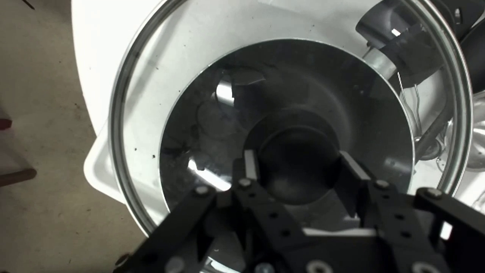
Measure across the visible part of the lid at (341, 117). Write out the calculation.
True size: about 24.5 cm
Opposite edges: (110, 117), (471, 117)
Apparent size = 471 - 110 = 361 px
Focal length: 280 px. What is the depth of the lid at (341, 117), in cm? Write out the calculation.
Depth = focal length * true size / apparent size = 280 * 24.5 / 361 = 19.0 cm
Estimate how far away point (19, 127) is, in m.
1.103
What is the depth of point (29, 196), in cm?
116.5
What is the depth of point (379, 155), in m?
0.201
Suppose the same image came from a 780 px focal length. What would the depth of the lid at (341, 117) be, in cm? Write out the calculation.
Depth = focal length * true size / apparent size = 780 * 24.5 / 361 = 52.9 cm
